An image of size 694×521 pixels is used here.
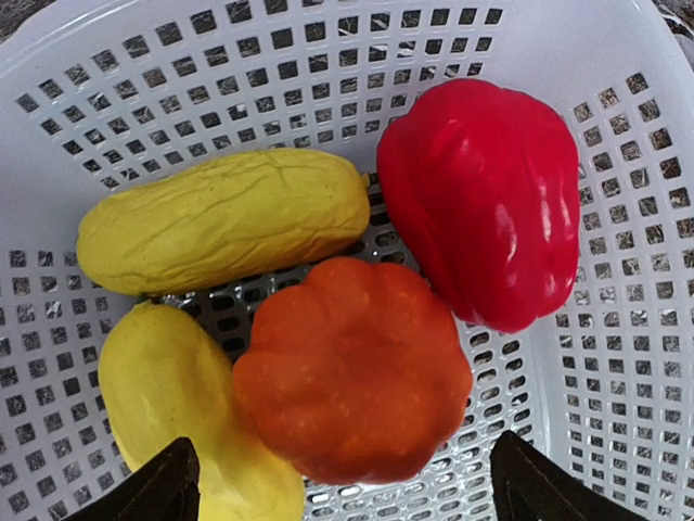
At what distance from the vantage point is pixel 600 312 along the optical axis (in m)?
0.127

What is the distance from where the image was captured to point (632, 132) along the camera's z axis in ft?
0.312

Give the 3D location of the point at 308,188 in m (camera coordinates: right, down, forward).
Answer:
(-0.010, -0.025, 0.123)

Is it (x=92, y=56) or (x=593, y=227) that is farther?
(x=593, y=227)

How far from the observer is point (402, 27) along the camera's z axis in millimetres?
104

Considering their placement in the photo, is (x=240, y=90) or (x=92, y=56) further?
(x=240, y=90)

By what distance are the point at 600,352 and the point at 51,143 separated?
0.755 ft

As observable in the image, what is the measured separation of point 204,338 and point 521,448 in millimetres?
109

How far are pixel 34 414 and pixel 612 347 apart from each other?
225mm

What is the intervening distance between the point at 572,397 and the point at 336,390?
0.128 m

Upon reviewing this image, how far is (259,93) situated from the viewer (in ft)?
0.385

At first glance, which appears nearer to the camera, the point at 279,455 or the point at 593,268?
the point at 279,455

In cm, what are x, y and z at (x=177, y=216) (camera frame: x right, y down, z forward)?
(-5.5, -1.6, 12.0)

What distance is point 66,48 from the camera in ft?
0.238

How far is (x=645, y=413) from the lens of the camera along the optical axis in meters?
0.107

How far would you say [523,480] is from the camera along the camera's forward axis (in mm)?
72

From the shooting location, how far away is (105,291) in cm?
14.6
